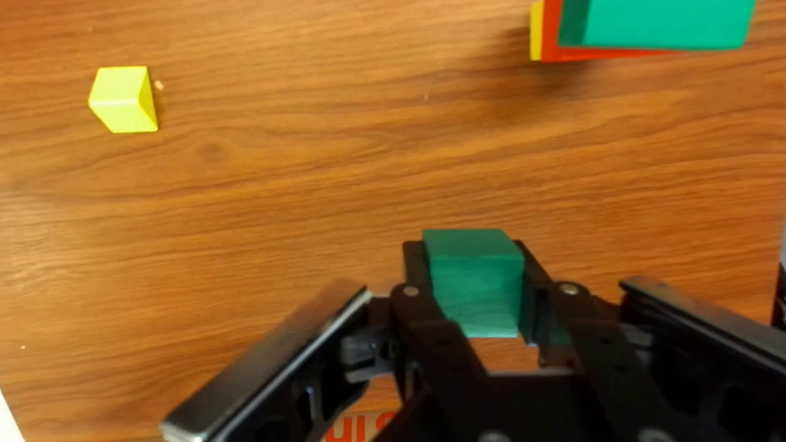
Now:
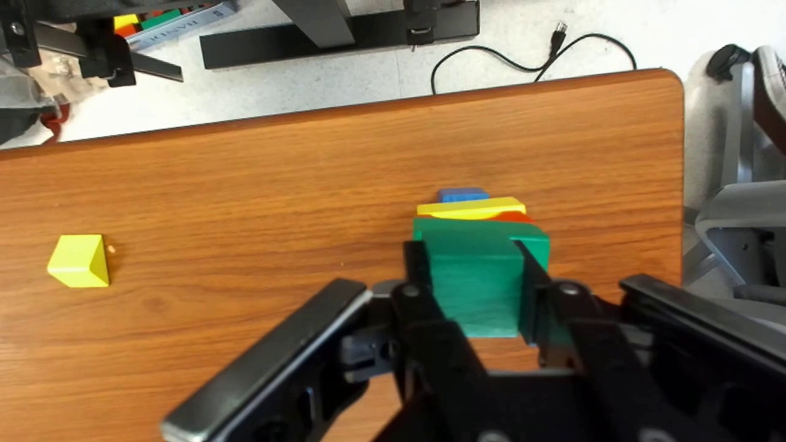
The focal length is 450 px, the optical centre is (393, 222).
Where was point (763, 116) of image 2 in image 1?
out of view
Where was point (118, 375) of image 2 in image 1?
[173, 236]
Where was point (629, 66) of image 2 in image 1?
out of view
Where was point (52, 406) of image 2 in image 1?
[101, 273]
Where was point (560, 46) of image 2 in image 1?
out of view
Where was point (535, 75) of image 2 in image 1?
out of view
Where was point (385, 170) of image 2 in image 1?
out of view
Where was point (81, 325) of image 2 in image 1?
[128, 178]
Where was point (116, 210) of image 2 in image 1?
[162, 36]
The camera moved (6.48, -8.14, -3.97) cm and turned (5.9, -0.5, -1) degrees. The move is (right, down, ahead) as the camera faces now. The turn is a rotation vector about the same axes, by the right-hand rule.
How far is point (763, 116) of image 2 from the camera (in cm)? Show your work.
Same point in image 1: out of view, so can't triangulate
Depth ≈ 97.1 cm
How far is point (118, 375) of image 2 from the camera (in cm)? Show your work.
Same point in image 1: (173, 236)
Lens distortion: small
With the camera's turn undone = (173, 236) rotated by (-5.9, 0.5, 1) degrees = (175, 279)
Disparity in y = 279 - 375 = -96 px
Pixels from centre = 279 - 222 = 57 px
Depth = (focal length * move down - pixels from centre * move ahead) / disparity = (450 * (-8.14) - 57 * (-3.97)) / (-96) = (-3663 - (-226.29)) / (-96) = -3436.71 / (-96) = 35.8 cm
